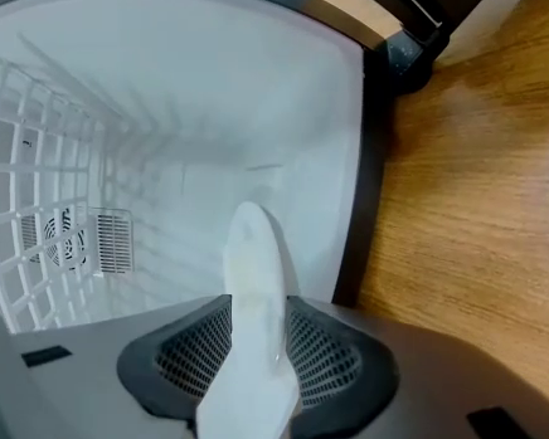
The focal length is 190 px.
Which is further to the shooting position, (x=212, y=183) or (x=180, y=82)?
(x=212, y=183)

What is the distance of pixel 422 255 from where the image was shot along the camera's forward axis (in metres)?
0.098

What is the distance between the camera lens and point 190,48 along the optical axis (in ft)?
0.234

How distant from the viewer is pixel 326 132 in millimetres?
93

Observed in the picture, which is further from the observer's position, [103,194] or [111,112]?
[103,194]

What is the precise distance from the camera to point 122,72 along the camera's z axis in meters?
0.081

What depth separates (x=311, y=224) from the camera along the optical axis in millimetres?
104

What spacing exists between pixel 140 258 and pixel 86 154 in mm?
164

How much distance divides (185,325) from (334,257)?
76 millimetres

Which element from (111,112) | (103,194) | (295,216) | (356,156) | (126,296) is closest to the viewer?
(356,156)

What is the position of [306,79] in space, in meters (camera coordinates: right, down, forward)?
(0.019, -0.077, 0.090)

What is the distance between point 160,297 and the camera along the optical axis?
26.0cm

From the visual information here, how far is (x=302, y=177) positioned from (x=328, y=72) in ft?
0.196

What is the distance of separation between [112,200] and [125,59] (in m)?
0.207

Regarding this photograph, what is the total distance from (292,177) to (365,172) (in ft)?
0.165

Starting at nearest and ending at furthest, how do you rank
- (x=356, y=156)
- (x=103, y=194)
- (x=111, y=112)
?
(x=356, y=156) → (x=111, y=112) → (x=103, y=194)

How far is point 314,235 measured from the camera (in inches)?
4.05

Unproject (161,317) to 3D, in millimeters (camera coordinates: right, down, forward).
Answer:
(-50, 46, 73)

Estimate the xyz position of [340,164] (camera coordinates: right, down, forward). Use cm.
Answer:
(3.2, -2.7, 8.8)

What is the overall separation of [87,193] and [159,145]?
0.380 ft

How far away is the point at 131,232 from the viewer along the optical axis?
0.228 m

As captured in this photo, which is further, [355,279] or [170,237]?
[170,237]

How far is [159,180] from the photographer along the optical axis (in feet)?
0.754
